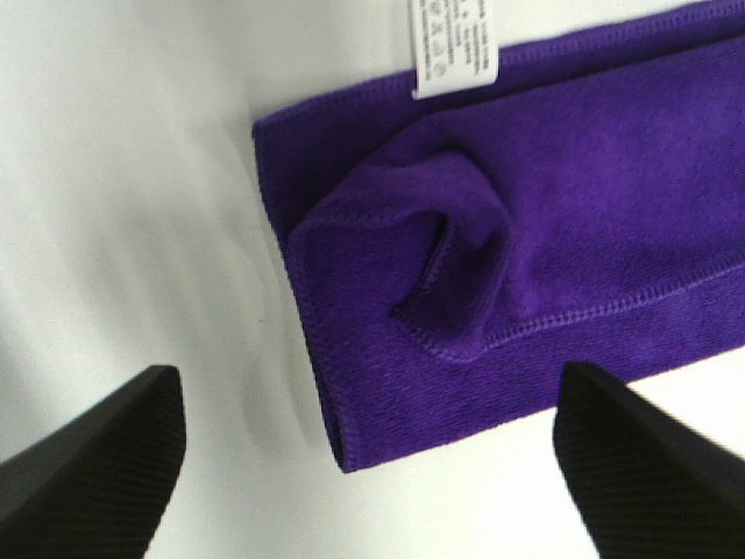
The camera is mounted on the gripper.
<question>Euclidean distance, fingertips → the tag in cm? A rough figure will do. Spell it out.</question>
<answer>twelve centimetres</answer>
<question>In this image, how far are the gripper's fingertips from the towel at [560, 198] in cm? A rough figure will do. Spell it out.</question>
<answer>eleven centimetres</answer>
